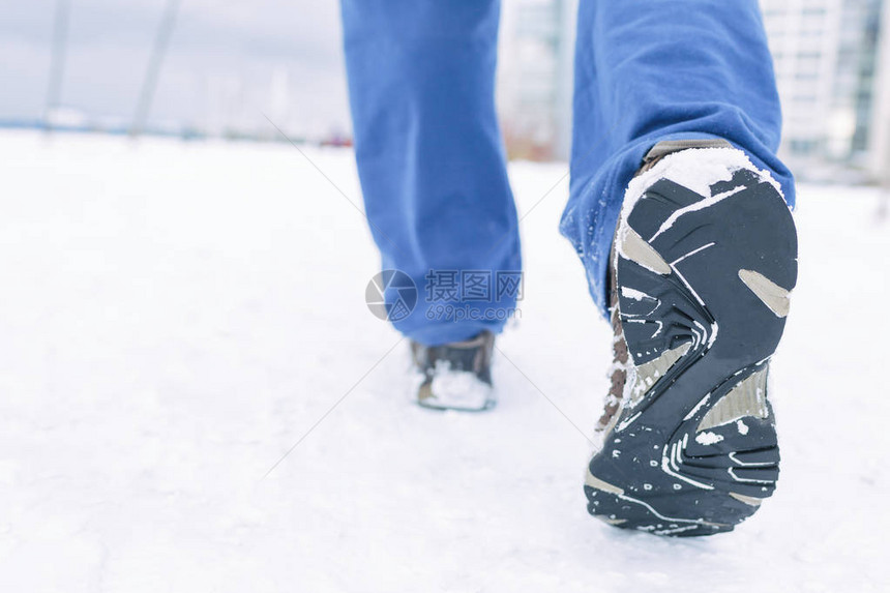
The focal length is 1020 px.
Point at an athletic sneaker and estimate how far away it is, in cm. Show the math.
Position in the image: (692, 343)
Edge pixels: (674, 532), (714, 141)
Span in pixels = sqrt((714 - 674)^2 + (532 - 141)^2) = 393 px
Physical span ≈ 25.0 cm
Distance from the camera = focal length * physical span / span in pixels = 1020 * 25.0 / 393 = 64.9 cm
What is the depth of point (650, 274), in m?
0.655
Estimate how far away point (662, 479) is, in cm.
65.7
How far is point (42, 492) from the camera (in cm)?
74.4
